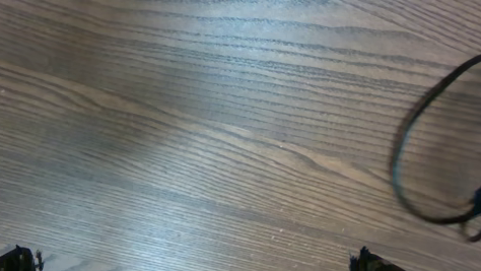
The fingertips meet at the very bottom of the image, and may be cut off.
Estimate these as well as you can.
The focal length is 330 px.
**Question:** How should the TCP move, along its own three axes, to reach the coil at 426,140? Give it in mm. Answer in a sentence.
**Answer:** It's 214 mm to the right, 54 mm down and 210 mm forward in the gripper's frame.

